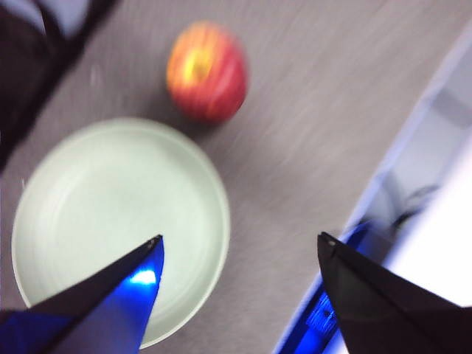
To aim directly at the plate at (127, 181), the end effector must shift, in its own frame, down.
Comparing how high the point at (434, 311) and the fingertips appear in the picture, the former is lower.
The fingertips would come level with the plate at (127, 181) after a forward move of 18.4 centimetres.
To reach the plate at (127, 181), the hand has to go left.
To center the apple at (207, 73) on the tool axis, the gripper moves 2.6 centimetres left and 5.6 centimetres up.
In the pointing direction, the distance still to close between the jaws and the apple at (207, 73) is 15.7 centimetres.
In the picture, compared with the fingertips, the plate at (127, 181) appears higher.
